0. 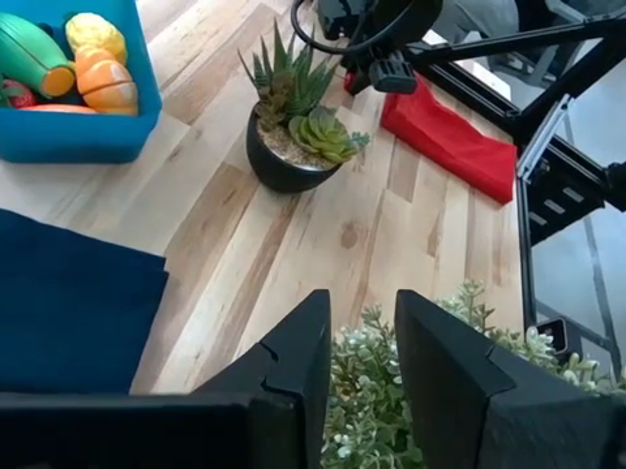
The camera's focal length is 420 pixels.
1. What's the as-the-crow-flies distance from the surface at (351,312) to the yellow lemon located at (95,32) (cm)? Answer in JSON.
{"estimate_cm": 34.2}
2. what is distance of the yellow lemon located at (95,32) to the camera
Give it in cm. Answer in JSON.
{"estimate_cm": 38.0}
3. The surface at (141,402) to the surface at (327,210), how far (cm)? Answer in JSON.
{"estimate_cm": 43.1}
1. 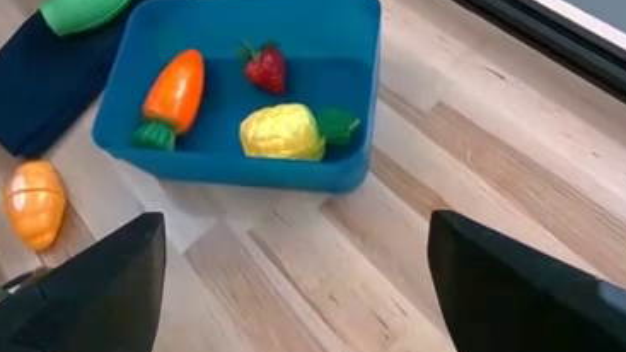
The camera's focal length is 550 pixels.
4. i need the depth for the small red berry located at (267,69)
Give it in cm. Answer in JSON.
{"estimate_cm": 39.9}
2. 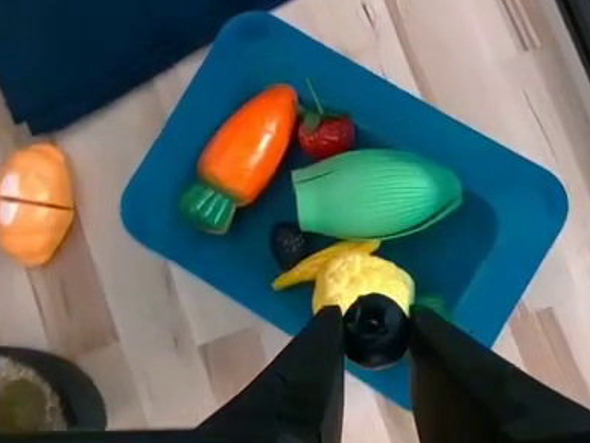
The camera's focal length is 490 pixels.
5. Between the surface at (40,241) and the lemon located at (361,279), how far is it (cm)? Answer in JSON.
{"estimate_cm": 19.0}
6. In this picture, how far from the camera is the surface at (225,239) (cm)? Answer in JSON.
{"estimate_cm": 29.8}
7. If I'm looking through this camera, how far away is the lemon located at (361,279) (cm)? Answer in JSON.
{"estimate_cm": 24.1}
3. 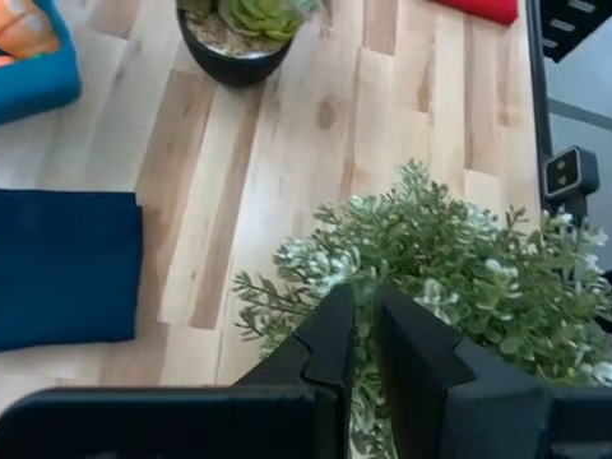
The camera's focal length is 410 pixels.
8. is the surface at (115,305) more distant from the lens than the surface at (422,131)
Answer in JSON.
{"estimate": false}
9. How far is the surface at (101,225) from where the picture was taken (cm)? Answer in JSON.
{"estimate_cm": 32.7}
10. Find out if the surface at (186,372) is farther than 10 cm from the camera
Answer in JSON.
{"estimate": true}
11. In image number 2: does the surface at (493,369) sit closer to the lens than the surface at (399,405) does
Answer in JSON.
{"estimate": true}
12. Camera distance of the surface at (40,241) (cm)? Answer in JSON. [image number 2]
{"estimate_cm": 29.8}
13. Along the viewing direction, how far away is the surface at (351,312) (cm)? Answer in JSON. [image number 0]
{"estimate_cm": 40.7}
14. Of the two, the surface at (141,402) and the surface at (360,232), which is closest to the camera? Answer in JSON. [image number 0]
{"estimate": "surface at (141,402)"}
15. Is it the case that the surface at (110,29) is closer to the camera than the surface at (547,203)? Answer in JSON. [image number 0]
{"estimate": true}
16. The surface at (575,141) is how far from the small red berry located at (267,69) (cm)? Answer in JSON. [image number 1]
{"estimate_cm": 20.8}
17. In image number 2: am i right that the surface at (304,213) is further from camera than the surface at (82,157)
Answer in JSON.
{"estimate": false}
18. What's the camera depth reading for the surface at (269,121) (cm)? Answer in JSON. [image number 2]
{"estimate_cm": 27.2}
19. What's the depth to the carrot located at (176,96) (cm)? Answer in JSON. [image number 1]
{"estimate_cm": 39.8}
